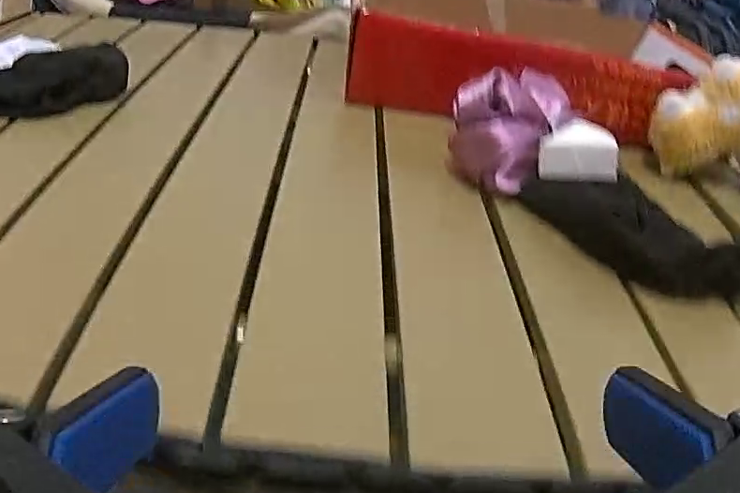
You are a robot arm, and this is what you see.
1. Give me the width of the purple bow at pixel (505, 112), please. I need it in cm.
About 5.7 cm, judging by the image.
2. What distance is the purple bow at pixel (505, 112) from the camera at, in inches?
Maybe 15.7 in.
